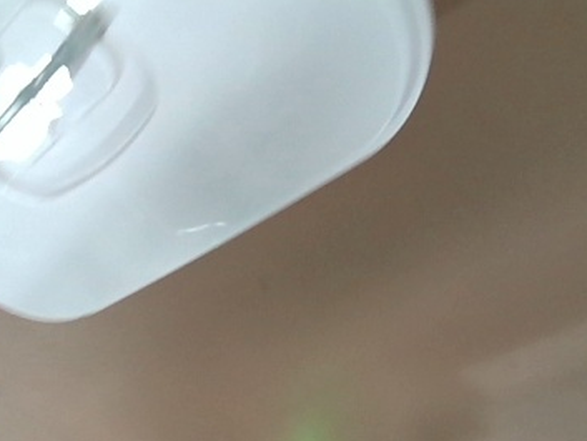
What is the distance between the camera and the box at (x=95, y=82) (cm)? 28.4 cm
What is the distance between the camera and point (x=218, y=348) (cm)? 65.3 cm
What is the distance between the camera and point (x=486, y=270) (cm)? 51.8 cm
